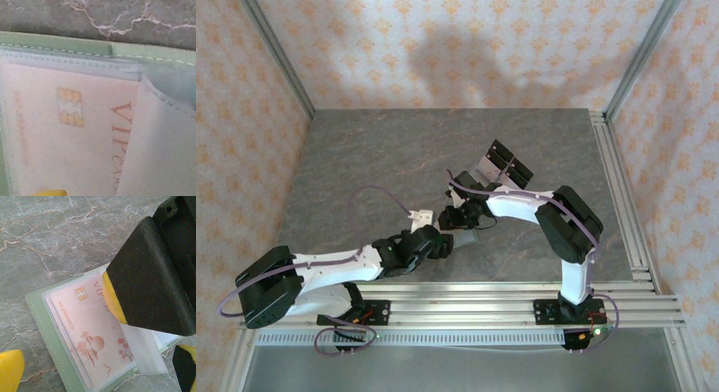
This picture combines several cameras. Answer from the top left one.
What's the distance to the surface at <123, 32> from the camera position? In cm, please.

10.2 cm.

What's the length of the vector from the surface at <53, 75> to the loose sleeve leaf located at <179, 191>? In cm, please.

5.1 cm.

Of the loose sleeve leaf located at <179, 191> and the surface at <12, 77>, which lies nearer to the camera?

The loose sleeve leaf located at <179, 191>.

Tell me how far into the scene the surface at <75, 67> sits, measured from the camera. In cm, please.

11.0 cm.

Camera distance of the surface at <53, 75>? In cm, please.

11.6 cm.

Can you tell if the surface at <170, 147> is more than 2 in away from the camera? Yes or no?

Yes.

